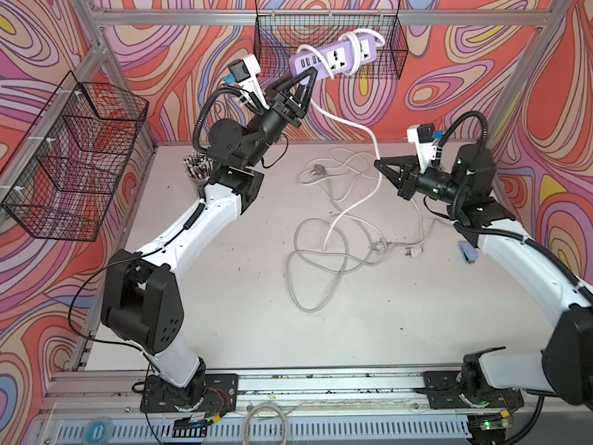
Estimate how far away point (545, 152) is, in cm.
95.4
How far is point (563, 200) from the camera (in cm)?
89.5
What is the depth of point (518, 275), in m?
0.523
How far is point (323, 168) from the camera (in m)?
1.119
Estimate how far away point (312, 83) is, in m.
0.617
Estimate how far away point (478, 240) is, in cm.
59.7
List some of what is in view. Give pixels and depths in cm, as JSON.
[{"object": "black power strip", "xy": [342, 227], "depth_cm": 101.2}]
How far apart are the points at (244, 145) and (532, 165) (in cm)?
88.0
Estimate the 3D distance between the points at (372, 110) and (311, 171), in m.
0.293
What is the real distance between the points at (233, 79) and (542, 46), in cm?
89.2
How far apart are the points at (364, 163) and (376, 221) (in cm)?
22.5
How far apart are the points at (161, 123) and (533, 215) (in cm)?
120.2
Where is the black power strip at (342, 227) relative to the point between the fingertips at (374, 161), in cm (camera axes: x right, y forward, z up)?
-4.2, 25.3, -18.0
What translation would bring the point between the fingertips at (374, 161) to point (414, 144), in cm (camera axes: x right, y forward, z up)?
6.0, -8.6, 2.9
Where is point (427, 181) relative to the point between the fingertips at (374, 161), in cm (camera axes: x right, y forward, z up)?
9.0, -7.4, -4.1
